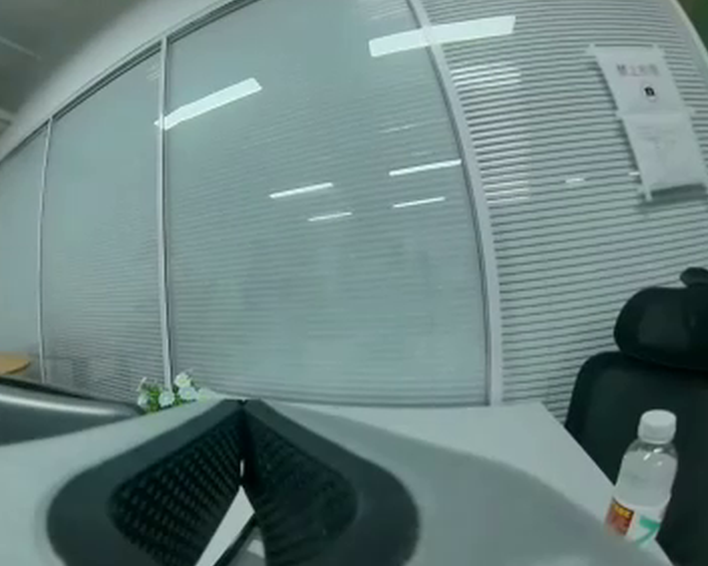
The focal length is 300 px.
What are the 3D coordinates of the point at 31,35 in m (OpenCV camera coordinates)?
(-2.514, -2.115, 1.050)

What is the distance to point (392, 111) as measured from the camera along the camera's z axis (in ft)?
3.030

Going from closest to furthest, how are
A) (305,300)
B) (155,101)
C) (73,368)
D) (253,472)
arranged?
1. (253,472)
2. (305,300)
3. (155,101)
4. (73,368)

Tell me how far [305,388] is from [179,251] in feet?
2.297

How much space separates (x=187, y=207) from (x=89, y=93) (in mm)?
1247

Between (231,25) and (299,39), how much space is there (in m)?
0.388

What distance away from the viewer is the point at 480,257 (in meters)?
0.891

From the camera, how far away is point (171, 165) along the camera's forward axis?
41.06 inches

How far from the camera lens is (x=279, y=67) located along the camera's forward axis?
0.973 meters

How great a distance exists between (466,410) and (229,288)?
2.721ft

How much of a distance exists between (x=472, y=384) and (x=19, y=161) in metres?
3.151

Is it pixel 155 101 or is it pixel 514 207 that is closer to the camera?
pixel 514 207

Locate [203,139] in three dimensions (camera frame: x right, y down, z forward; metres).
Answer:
(-0.573, -0.579, 1.019)

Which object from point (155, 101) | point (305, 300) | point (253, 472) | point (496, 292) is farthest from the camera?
point (155, 101)

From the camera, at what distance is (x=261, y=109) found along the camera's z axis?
0.983 metres

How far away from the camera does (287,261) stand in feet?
3.207

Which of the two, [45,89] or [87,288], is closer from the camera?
[87,288]

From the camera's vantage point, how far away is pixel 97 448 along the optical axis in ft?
0.177

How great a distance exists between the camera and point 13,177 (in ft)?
4.225

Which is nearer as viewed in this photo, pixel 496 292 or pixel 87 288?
pixel 496 292

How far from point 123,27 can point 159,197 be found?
1326mm

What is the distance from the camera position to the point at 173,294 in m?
1.042

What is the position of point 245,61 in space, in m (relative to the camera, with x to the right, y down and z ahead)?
(-0.385, -0.911, 0.992)
